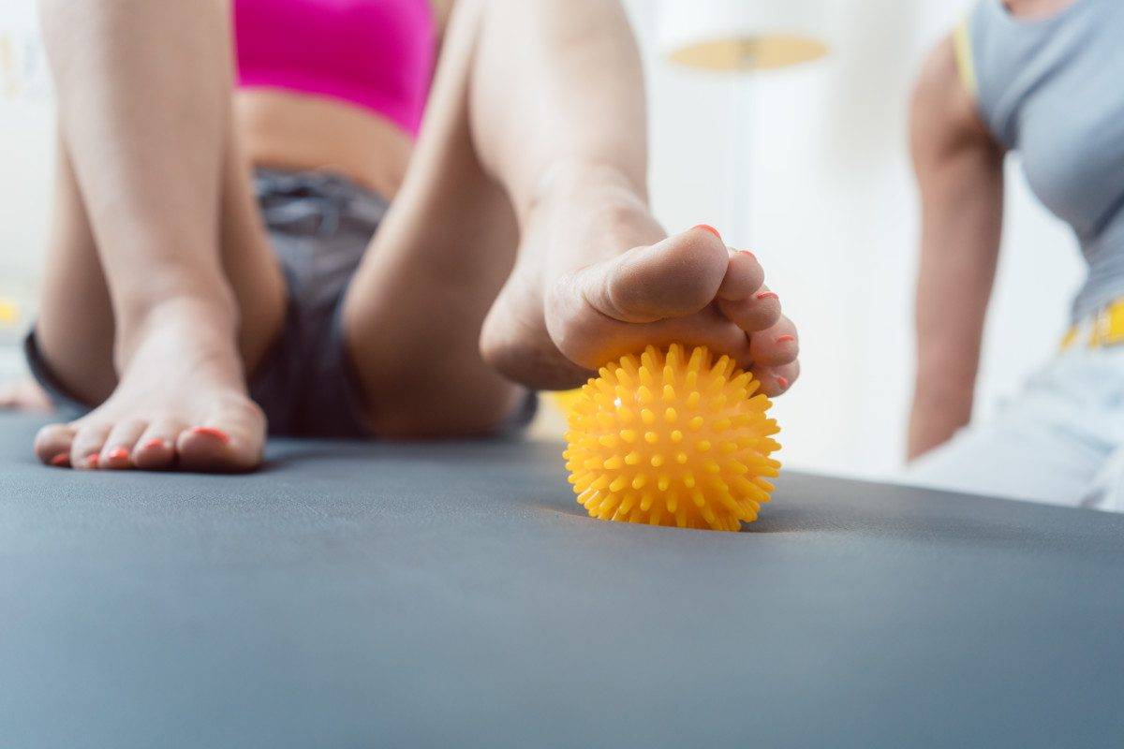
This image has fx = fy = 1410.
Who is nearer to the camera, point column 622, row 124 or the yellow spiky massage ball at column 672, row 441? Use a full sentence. In the comparison between point column 622, row 124 and the yellow spiky massage ball at column 672, row 441, the closer to the camera is the yellow spiky massage ball at column 672, row 441.
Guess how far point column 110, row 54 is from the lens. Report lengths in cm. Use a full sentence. Point column 110, row 54 lies at roughly 78.0cm from the camera.
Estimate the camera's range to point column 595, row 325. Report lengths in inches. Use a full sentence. Seen from the camera, point column 595, row 325 lies at a depth of 23.6in.
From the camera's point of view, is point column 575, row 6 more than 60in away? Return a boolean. false
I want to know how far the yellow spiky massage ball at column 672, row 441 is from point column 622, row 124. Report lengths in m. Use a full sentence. The straight-line distance between the yellow spiky massage ball at column 672, row 441 and point column 622, row 124 is 0.215m.
